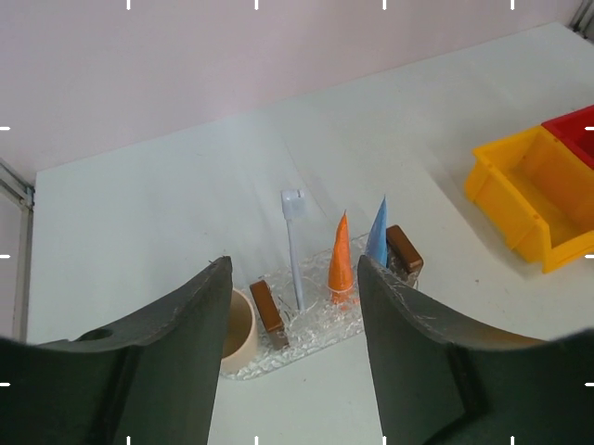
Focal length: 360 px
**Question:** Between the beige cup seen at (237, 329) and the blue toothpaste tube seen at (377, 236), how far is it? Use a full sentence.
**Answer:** From the blue toothpaste tube seen at (377, 236) to the beige cup seen at (237, 329) it is 8.3 inches.

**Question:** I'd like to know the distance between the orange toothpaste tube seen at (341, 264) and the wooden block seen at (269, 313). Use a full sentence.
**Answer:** Measured point to point, the orange toothpaste tube seen at (341, 264) and the wooden block seen at (269, 313) are 3.6 inches apart.

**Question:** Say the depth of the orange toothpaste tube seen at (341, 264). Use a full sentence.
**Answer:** The orange toothpaste tube seen at (341, 264) is at a depth of 14.4 inches.

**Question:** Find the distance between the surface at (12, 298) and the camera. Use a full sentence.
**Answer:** Looking through the camera, the surface at (12, 298) is about 20.1 inches away.

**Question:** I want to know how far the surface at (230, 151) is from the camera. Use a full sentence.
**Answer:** Along the camera's viewing axis, the surface at (230, 151) is 24.9 inches out.

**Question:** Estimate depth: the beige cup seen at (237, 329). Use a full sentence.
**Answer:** The distance from the camera to the beige cup seen at (237, 329) is 17.3 inches.

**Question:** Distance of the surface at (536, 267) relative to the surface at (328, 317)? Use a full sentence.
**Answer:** The actual distance between the surface at (328, 317) and the surface at (536, 267) is close to 11.4 inches.

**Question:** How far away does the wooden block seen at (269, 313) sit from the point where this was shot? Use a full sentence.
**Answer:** The wooden block seen at (269, 313) appears at a camera distance of 15.1 inches.

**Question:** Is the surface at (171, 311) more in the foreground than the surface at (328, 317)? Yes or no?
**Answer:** yes

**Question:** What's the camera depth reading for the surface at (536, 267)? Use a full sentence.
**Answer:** In this image, the depth of the surface at (536, 267) is roughly 18.9 inches.

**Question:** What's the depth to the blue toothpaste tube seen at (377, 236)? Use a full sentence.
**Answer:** The distance from the camera to the blue toothpaste tube seen at (377, 236) is 13.8 inches.

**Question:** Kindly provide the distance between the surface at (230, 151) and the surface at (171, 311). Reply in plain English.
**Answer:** Straight-line distance, the surface at (230, 151) to the surface at (171, 311): 22.2 inches.

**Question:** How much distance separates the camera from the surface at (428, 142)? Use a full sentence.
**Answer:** The photo places the surface at (428, 142) at a depth of 24.4 inches.

